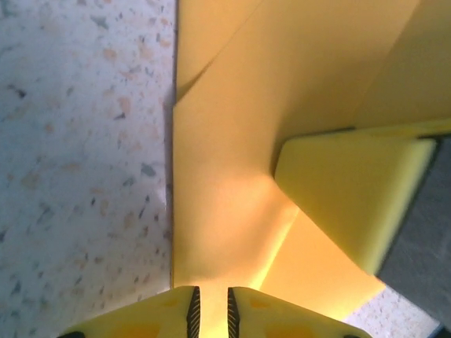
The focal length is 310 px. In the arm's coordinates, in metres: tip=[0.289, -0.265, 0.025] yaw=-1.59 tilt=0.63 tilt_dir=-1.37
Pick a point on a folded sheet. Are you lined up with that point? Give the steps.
Folded sheet: at (225, 157)
Spot straight below the gripper: (195, 282)
Gap right in the image ≈ 0.009 m
Gap up in the image ≈ 0.042 m
Image right, in the arm's axes = (cos(yaw), sin(yaw)) = (cos(-1.59), sin(-1.59)) = (-0.019, -1.000)
Image up, in the arm's axes = (-sin(yaw), cos(yaw)) = (1.000, -0.019)
Move = gap right × image right + gap up × image up = 0.009 × (-0.019, -1.000) + 0.042 × (1.000, -0.019) = (0.042, -0.010) m
New position = tip + move = (0.289, -0.265) + (0.042, -0.010) = (0.331, -0.275) m
Distance to move = √(0.042² + (-0.010)²) = 0.043 m
Lined up (within 0.02 m)? 0.043 ≥ 0.02, so no
